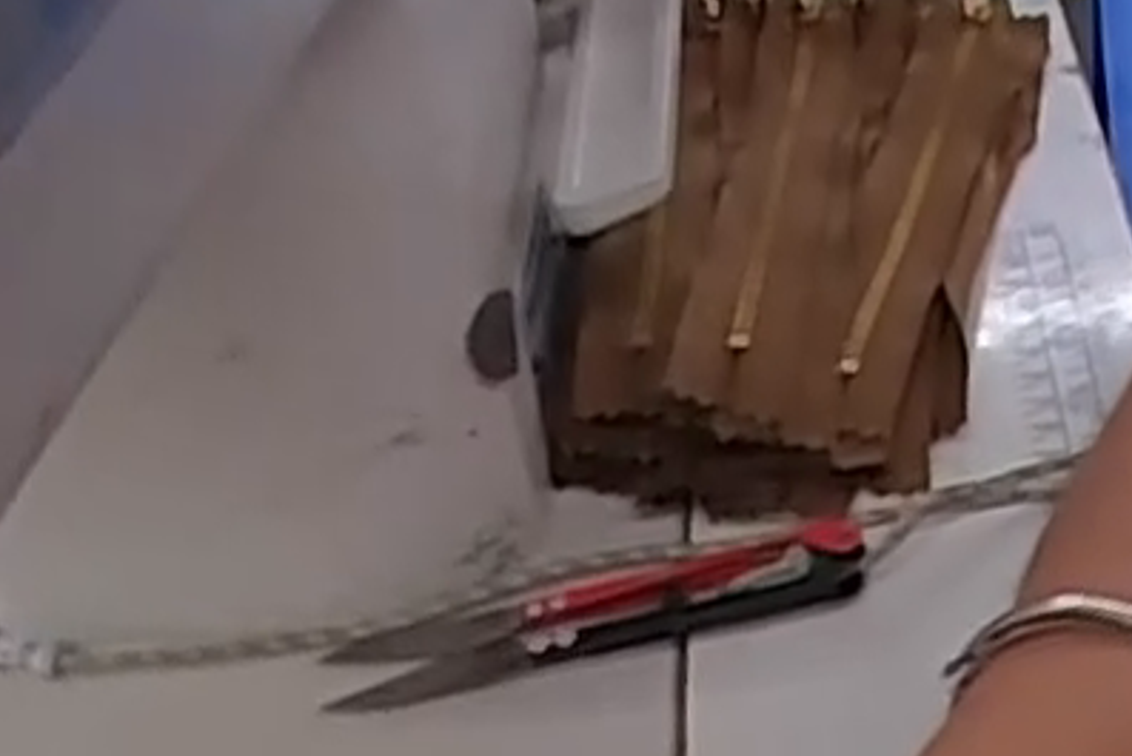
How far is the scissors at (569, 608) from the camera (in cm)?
38.3
